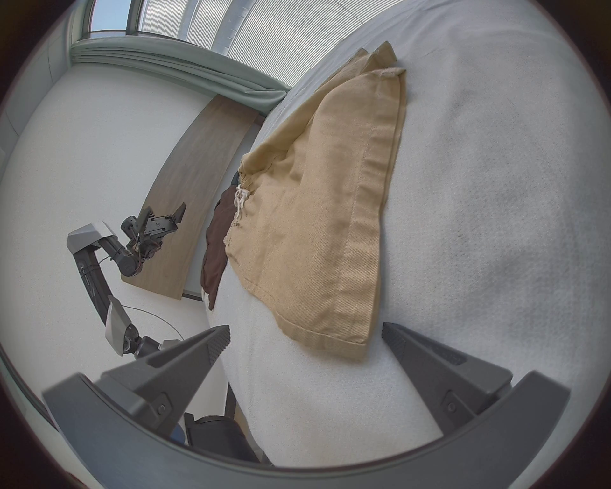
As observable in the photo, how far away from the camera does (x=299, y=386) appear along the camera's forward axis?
100 mm

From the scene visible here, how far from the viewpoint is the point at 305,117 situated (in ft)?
0.615

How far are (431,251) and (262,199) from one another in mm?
230

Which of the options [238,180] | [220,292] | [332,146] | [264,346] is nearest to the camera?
[332,146]

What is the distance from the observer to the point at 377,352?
7.0cm

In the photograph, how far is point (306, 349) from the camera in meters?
0.110

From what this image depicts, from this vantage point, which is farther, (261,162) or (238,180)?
(238,180)

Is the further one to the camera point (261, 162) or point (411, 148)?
point (261, 162)

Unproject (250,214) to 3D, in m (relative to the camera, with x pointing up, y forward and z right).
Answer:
(0.069, 0.367, -0.124)

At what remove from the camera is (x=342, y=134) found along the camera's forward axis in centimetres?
11.6

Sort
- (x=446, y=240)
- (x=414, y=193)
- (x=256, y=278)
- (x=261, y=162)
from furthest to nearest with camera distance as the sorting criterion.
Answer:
(x=261, y=162)
(x=256, y=278)
(x=414, y=193)
(x=446, y=240)

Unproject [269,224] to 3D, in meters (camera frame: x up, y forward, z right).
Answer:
(0.027, 0.221, -0.048)

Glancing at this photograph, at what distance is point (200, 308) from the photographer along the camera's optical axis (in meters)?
0.850

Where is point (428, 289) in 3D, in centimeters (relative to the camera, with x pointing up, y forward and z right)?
(-2.0, 6.2, 5.6)

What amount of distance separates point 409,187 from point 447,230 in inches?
1.45

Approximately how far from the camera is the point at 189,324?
804mm

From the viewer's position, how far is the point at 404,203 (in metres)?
0.086

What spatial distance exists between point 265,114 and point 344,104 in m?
1.398

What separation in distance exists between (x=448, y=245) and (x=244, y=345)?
0.787 ft

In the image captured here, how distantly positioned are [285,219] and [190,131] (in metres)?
1.234

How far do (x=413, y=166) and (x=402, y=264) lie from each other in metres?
0.062

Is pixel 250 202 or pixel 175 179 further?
pixel 175 179

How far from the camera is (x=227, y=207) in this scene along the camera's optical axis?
0.533 m
